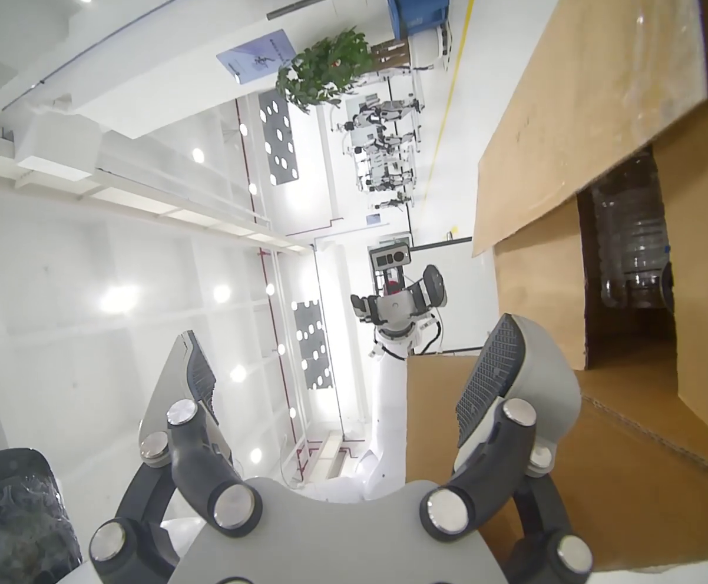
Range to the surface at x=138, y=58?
291.8 cm.
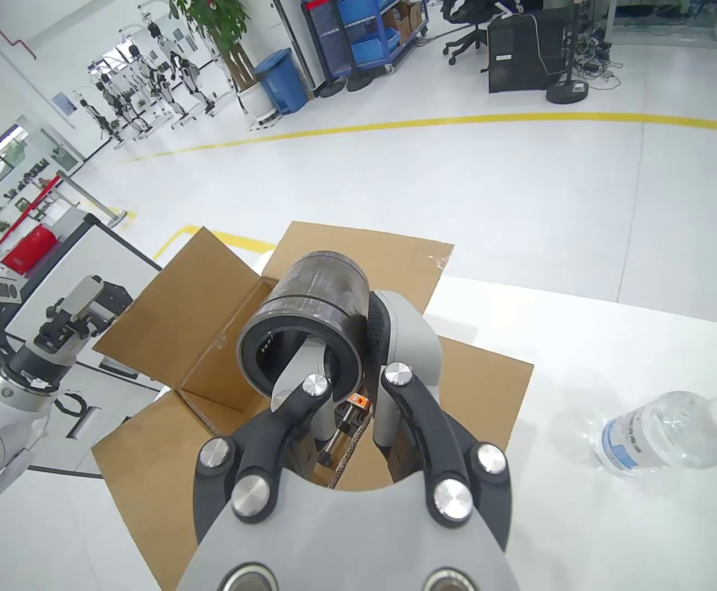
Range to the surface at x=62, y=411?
68.5 cm.
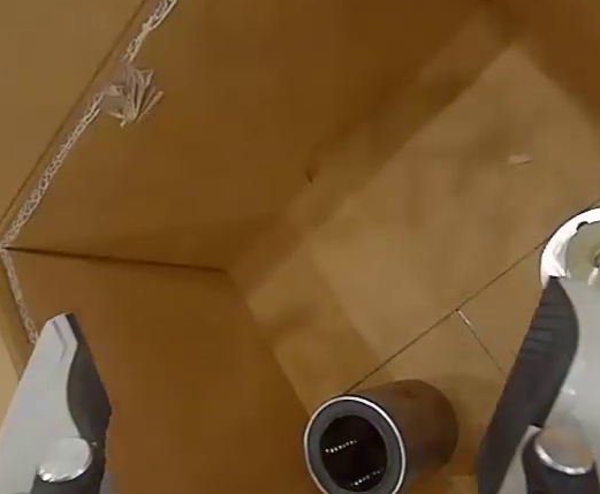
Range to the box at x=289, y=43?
24.1 cm.
